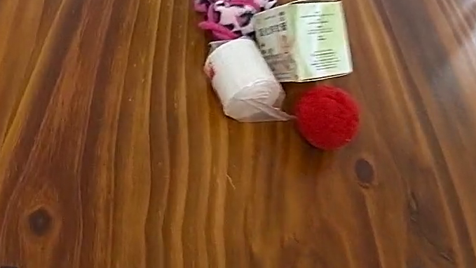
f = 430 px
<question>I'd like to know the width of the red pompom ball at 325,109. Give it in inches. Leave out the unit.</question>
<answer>1.7</answer>
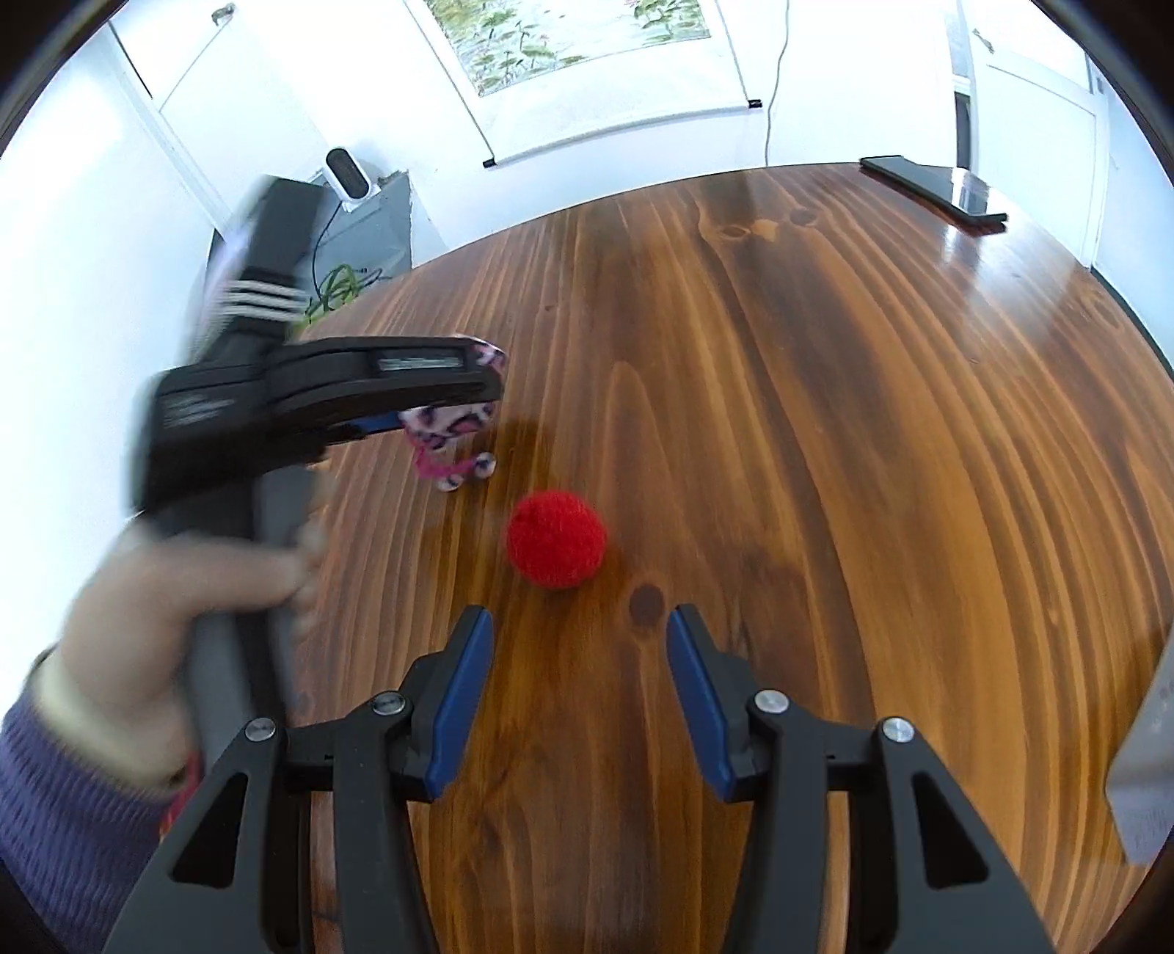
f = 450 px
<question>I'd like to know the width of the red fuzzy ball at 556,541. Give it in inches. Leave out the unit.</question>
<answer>1.6</answer>
